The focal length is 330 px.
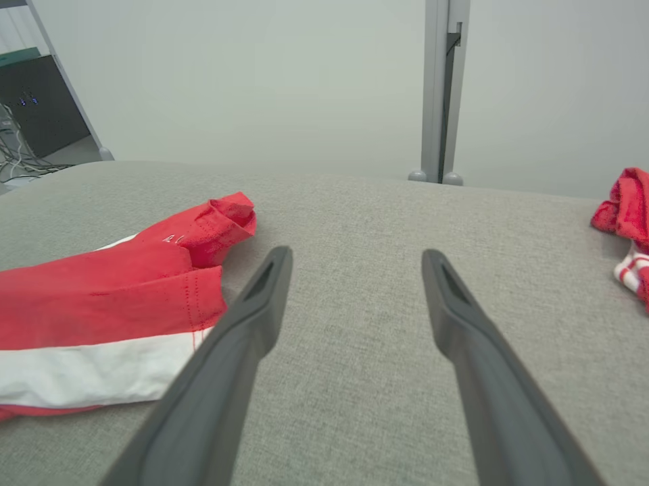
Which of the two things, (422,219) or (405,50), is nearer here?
(422,219)

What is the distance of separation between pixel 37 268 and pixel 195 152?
754 mm

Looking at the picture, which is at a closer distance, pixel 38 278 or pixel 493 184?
pixel 38 278

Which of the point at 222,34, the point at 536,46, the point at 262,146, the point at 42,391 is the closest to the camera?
the point at 42,391

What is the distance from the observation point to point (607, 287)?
0.21m

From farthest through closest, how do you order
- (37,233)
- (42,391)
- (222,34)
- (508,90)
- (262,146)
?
1. (262,146)
2. (222,34)
3. (508,90)
4. (37,233)
5. (42,391)

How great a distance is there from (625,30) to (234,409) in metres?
0.64

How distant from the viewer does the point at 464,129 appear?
1.906 feet

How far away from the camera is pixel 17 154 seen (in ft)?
5.96

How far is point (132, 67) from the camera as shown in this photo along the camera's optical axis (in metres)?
0.84

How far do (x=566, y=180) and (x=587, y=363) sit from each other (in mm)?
510

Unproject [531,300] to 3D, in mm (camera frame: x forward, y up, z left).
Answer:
(207, -38, -138)

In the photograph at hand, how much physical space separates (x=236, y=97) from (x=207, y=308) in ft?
2.24

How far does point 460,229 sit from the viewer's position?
283 millimetres

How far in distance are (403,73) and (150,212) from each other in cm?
46.2

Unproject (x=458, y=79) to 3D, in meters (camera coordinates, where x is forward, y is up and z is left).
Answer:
(0.539, 0.280, -0.227)

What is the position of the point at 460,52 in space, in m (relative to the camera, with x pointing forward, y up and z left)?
(0.514, 0.313, -0.222)

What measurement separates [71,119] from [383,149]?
2208 millimetres

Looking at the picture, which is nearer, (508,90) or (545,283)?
(545,283)

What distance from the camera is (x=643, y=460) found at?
5.07 inches

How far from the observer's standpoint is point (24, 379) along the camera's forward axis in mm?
186

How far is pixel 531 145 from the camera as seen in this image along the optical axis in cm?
54.3

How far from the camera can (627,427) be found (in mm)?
140
